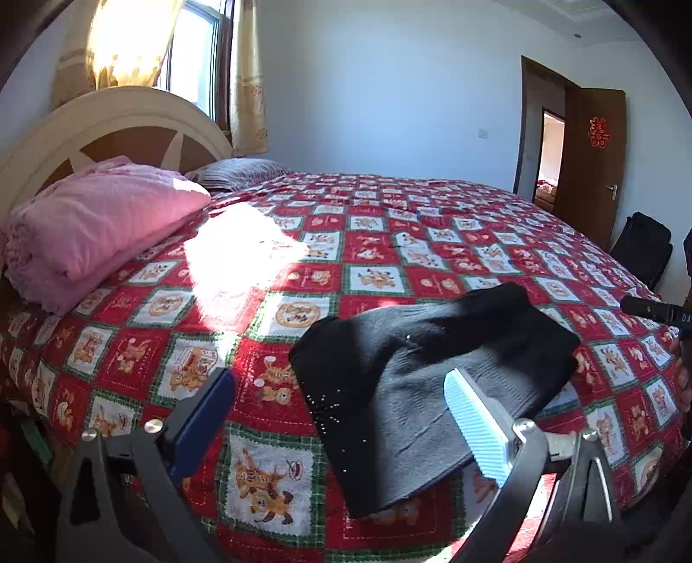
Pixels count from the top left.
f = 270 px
Report the point-to-point distance between the red patterned bedspread located at (367, 243) and pixel (290, 261). (in cm) Answer in a sentence. Answer: Between the red patterned bedspread located at (367, 243) and pixel (290, 261), the distance is 16.3 centimeters.
Please report the distance between the lens and the striped pillow located at (238, 171). (in cm) Answer in a sentence. Answer: The distance from the camera to the striped pillow located at (238, 171) comes out to 105.1 centimeters.
Between the red patterned bedspread located at (367, 243) and the black pants located at (428, 373), which is at greater depth? Answer in a sentence. Answer: When the red patterned bedspread located at (367, 243) and the black pants located at (428, 373) are compared by camera distance, the farther is the red patterned bedspread.
Does the camera see pixel (158, 411) at a greater distance than pixel (481, 498)? Return a boolean. Answer: true
Pixel (335, 145) is how far from the camera, in cm? Tell me briefly. Answer: The z-distance from the camera to pixel (335, 145) is 205.4 centimeters.
Say the depth of pixel (381, 214). (in cm) Answer in a sentence. Answer: The estimated depth of pixel (381, 214) from the camera is 64.7 centimeters.
